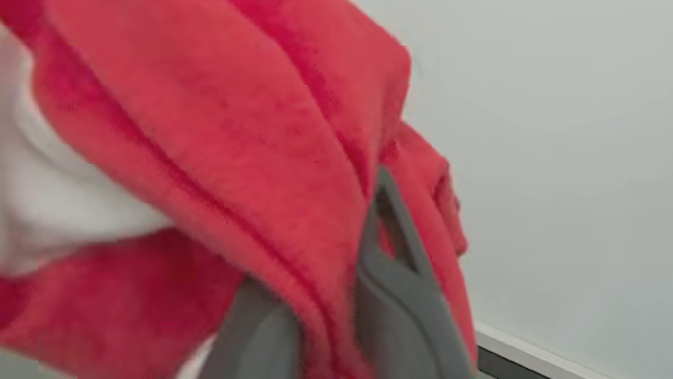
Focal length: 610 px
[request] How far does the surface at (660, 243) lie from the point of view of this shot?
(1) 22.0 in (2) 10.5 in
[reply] 1
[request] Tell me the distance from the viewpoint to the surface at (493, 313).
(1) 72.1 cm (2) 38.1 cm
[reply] 1
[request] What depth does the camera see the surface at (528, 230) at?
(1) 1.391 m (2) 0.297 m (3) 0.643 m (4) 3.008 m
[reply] 3
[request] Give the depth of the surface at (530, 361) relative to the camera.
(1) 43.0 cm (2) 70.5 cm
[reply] 2
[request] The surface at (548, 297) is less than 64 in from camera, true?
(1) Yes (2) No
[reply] 1
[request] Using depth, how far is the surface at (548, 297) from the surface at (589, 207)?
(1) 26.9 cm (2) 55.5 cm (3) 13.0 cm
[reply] 3
